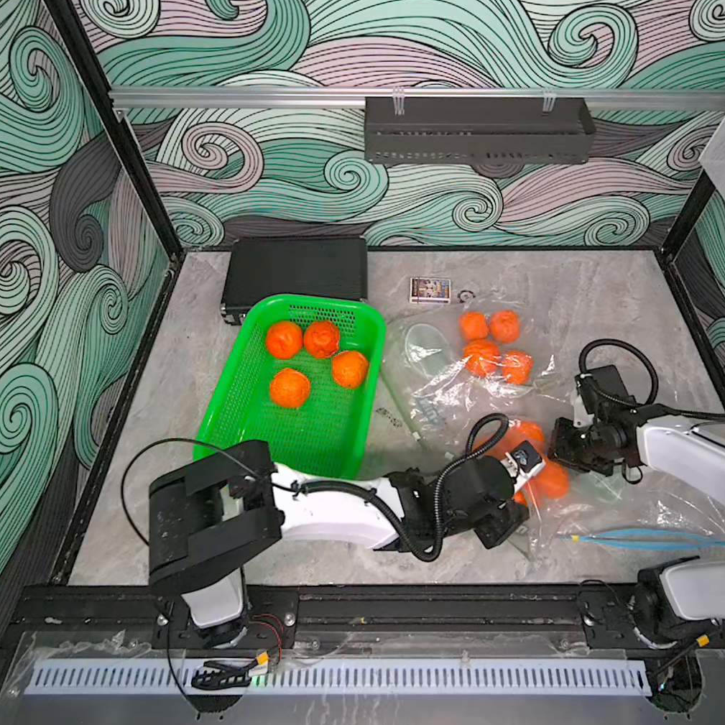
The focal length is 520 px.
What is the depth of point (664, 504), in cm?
82.9
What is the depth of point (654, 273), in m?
1.197
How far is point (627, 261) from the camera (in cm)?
121.8
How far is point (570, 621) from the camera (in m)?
0.758
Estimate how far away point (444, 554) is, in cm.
81.2
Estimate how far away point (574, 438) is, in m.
0.808
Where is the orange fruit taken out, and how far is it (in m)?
(284, 339), 0.987 m
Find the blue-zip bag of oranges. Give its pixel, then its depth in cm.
(609, 523), 83.6 cm
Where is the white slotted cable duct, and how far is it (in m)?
(287, 678), 0.710 m
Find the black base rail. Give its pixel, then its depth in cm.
(271, 613), 74.5 cm
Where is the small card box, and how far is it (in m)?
(423, 290), 1.135 m
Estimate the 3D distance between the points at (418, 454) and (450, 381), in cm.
14.4
